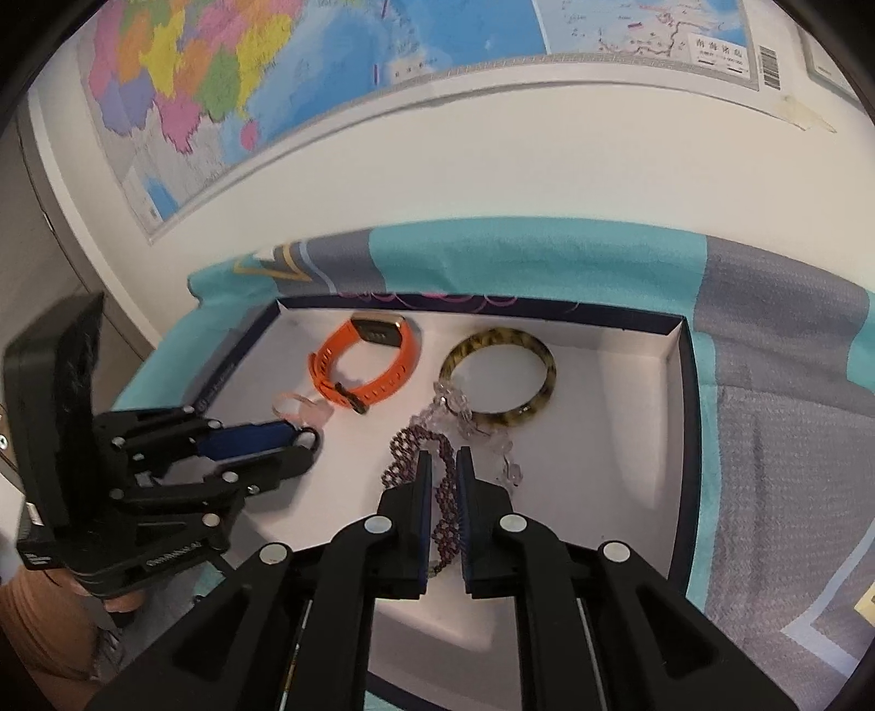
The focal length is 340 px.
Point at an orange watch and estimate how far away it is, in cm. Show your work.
Pixel: (384, 329)
Endpoints: (326, 397), (407, 322)
Size in pixels = √((407 - 326)² + (397 - 322)²) = 110 px
True size ≈ 6.4 cm
Depth = focal length × true size / size in pixels = 340 × 6.4 / 110 = 19.8 cm
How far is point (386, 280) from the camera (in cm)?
27.9
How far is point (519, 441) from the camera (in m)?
0.15
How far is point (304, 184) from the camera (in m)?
0.26
